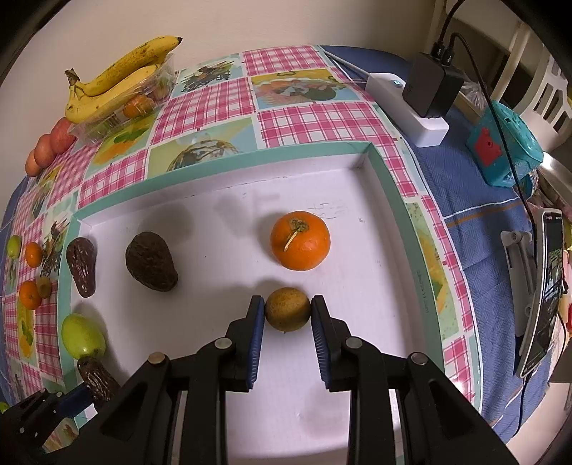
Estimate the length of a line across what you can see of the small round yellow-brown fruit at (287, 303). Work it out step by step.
Physical size ≈ 2.6 cm
Edge pixels: (287, 287), (287, 332)
Size in the image = 332 - 287 = 45 px
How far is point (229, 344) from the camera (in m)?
0.078
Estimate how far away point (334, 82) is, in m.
0.228
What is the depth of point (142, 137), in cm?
20.5
